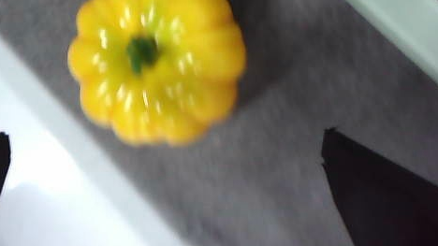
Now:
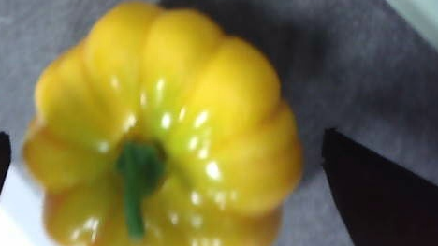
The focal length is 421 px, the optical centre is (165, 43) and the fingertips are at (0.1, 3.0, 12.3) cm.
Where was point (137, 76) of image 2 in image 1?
[137, 1]
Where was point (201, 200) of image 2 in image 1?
[179, 70]
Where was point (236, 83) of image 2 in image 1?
[197, 2]
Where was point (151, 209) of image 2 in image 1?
[150, 78]
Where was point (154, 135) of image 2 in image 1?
[149, 33]
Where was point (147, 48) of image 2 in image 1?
out of view
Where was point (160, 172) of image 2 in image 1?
[154, 54]
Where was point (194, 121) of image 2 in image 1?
[172, 23]
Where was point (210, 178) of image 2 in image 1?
[183, 56]
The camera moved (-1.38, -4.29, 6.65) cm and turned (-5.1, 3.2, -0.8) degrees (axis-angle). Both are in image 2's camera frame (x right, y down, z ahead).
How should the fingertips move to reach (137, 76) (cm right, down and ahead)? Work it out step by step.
Match in image 1: (137, 1)
Lens distortion: small
Corrected for the turn = (137, 1) rotated by (5.1, -3.2, 0.8) degrees = (114, -38)
Disparity in y = -38 - 76 = -114 px
Pixels from centre = -38 - 43 = -81 px
Depth = (focal length * move down - pixels from centre * move ahead) / disparity = (421 * (-4.29) - (-81) * 6.65) / (-114) = (-1806.09 - (-538.65)) / (-114) = -1267.44 / (-114) = 11.1 cm
Right of the camera = (x - centre x) * depth / focal length = (137 - 165) * 11.1 / 421 = -0.7 cm
Down from the camera = (y - centre y) * depth / focal length = (76 - 43) * 11.1 / 421 = 0.9 cm
From the fingertips = (right, down, depth) - fingertips = (-0.7, 0.9, 11.1) - (0.1, 3.0, 12.3) = (-0.8, -2.1, -1.2) cm
Between the fingers? no
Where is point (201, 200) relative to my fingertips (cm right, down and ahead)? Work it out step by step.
Match in image 1: (179, 70)
Lens distortion: small
Corrected for the turn = (179, 70) rotated by (5.1, -3.2, 0.8) degrees = (155, 33)
Disparity in y = 33 - 200 = -167 px
Pixels from centre = 33 - 43 = -10 px
Depth = (focal length * move down - pixels from centre * move ahead) / disparity = (421 * (-4.29) - (-10) * 6.65) / (-167) = (-1806.09 - (-66.5)) / (-167) = -1739.59 / (-167) = 10.4 cm
Right of the camera = (x - centre x) * depth / focal length = (201 - 165) * 10.4 / 421 = 0.9 cm
Down from the camera = (y - centre y) * depth / focal length = (200 - 43) * 10.4 / 421 = 3.9 cm
From the fingertips = (right, down, depth) - fingertips = (0.9, 3.9, 10.4) - (0.1, 3.0, 12.3) = (0.8, 0.9, -1.9) cm
Between the fingers? yes
